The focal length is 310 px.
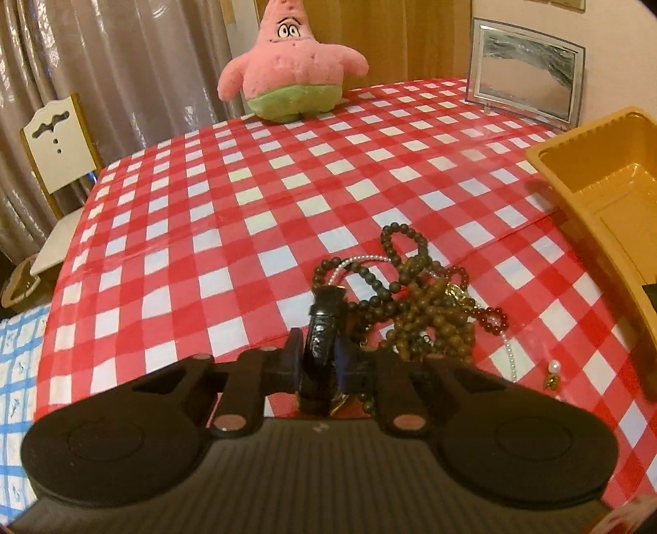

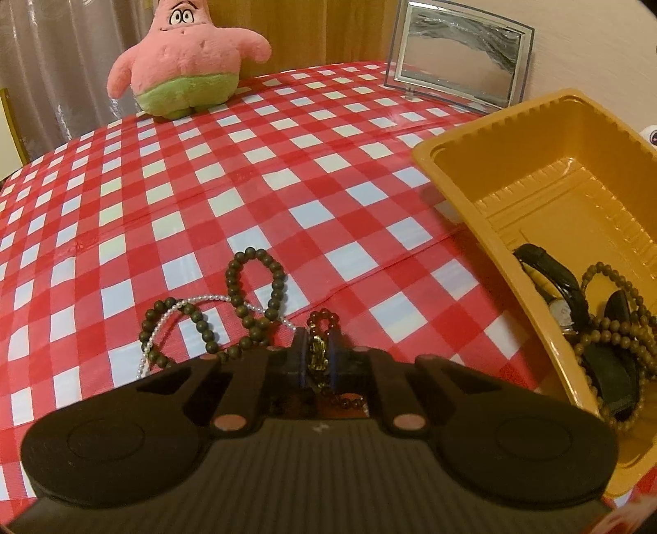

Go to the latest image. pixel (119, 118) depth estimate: 100.4 cm
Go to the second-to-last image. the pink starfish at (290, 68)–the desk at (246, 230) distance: 26.4 cm
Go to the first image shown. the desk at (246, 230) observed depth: 27.6 cm
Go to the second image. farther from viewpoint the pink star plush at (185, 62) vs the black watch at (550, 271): the pink star plush
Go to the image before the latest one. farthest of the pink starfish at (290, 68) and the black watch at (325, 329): the pink starfish
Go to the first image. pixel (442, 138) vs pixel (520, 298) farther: pixel (442, 138)
